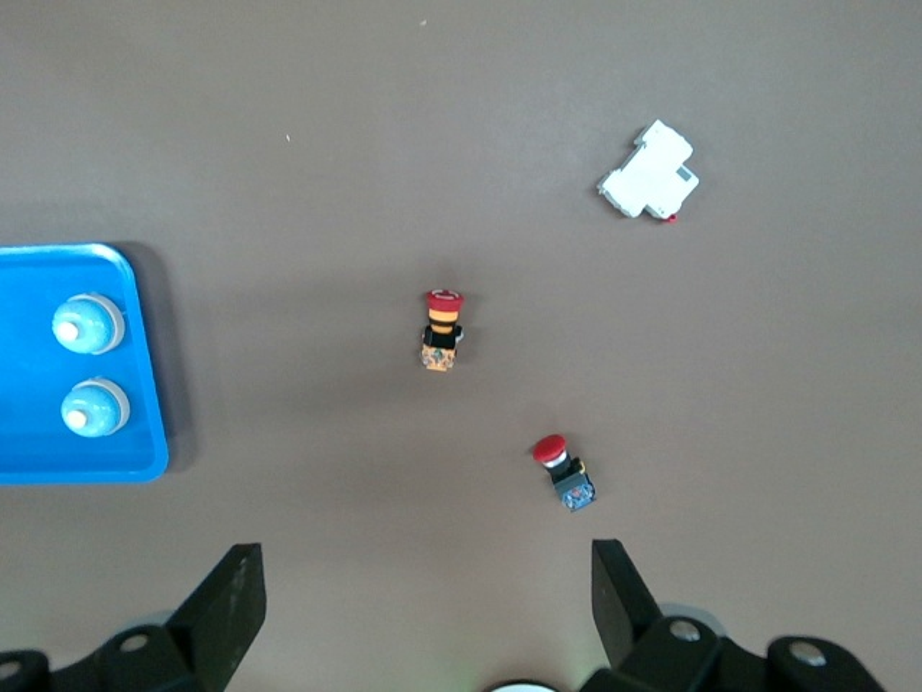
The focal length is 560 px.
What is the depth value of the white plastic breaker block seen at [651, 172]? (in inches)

19.8 inches or so.

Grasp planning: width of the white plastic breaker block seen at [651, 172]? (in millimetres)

It's about 84 millimetres across.

